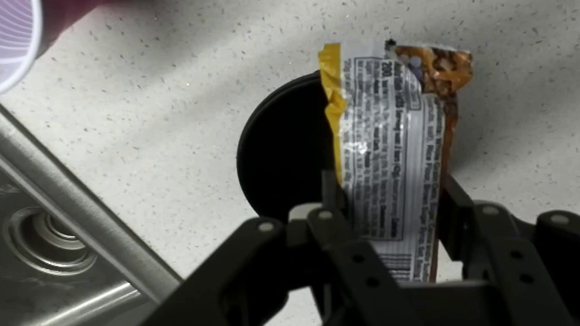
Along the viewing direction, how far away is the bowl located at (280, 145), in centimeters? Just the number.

24.0

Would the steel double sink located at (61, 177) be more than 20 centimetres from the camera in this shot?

Yes.

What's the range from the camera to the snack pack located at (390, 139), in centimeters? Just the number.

13.4

